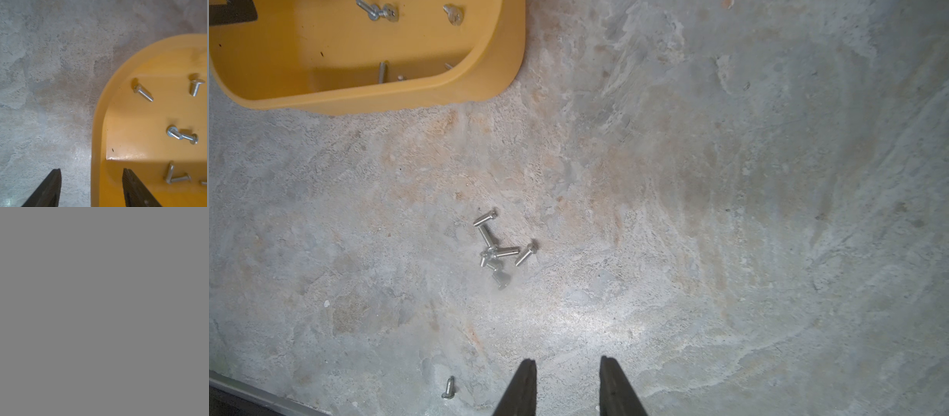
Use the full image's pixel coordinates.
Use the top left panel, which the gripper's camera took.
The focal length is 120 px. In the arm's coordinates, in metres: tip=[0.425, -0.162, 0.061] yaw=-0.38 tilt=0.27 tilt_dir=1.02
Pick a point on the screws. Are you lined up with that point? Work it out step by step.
Screws: at (182, 136)
Spot straight below the gripper: (93, 172)
Gap right in the picture ≈ 0.103 m
Gap up in the picture ≈ 0.009 m
Picture right, in the arm's axes = (cos(yaw), sin(yaw)) = (cos(-0.38), sin(-0.38)) = (0.929, -0.371)
Picture up, in the arm's axes = (-sin(yaw), cos(yaw)) = (0.371, 0.929)
Move = gap right × picture right + gap up × picture up = 0.103 × (0.929, -0.371) + 0.009 × (0.371, 0.929) = (0.099, -0.030) m
Goal = tip + move = (0.425, -0.162) + (0.099, -0.030) = (0.524, -0.192) m
Length of the move = √(0.099² + (-0.030)²) = 0.103 m
Lined up (within 0.02 m)? 0.103 ≥ 0.02, so no
